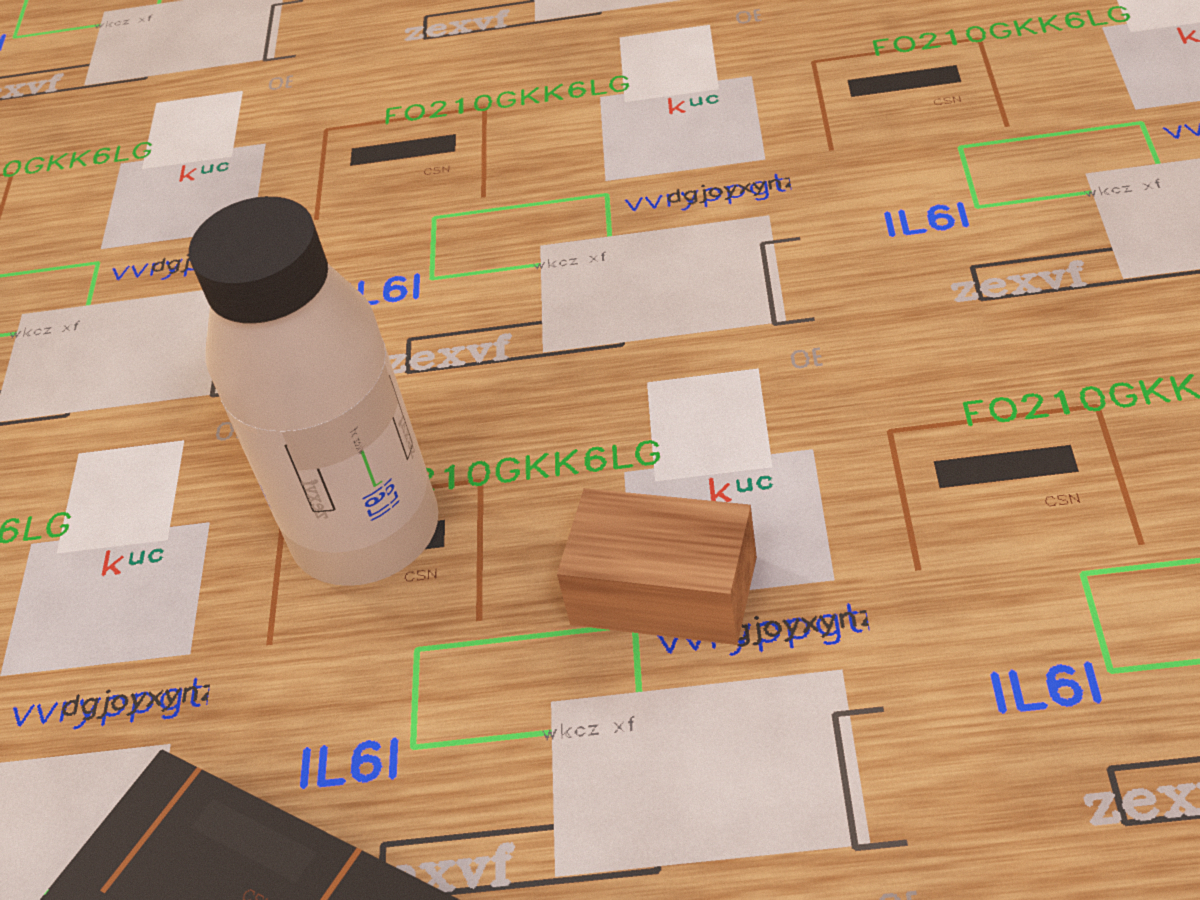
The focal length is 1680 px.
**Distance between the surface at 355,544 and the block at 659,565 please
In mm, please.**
84mm

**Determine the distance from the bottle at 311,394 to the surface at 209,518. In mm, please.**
95mm

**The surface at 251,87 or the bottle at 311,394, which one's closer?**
the bottle at 311,394

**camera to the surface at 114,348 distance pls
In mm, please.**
536mm

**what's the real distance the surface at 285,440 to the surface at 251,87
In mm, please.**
249mm

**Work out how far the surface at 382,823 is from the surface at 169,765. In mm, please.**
53mm

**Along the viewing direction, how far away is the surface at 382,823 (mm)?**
409mm

